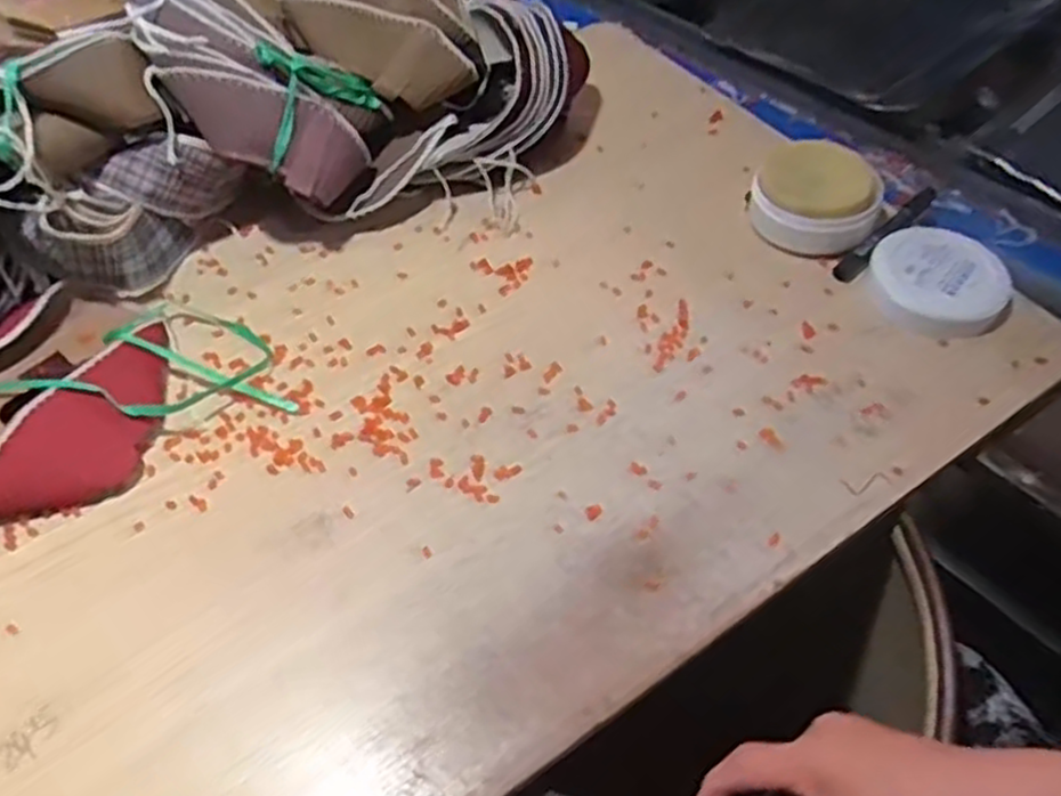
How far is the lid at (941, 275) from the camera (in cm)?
63.0
